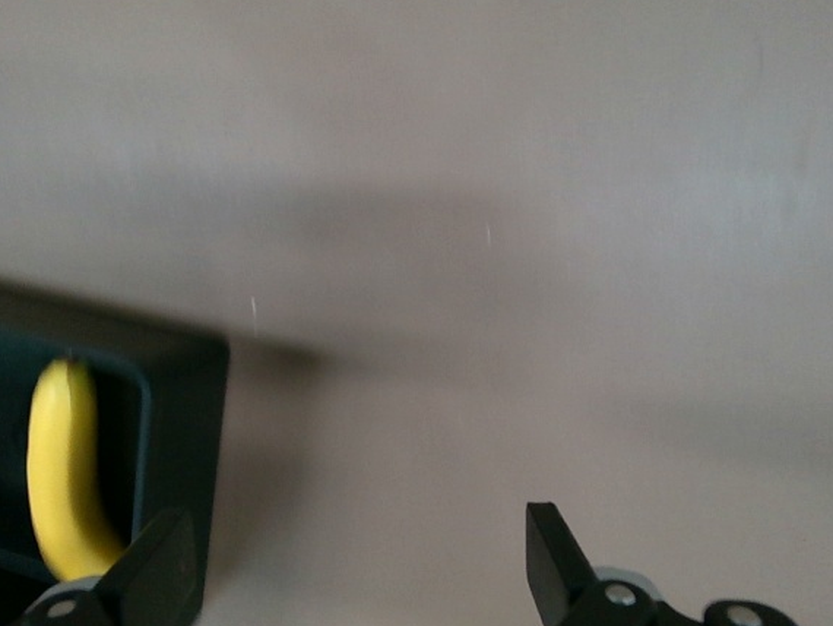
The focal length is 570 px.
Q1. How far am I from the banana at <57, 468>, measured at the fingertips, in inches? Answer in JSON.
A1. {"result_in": 11.4}

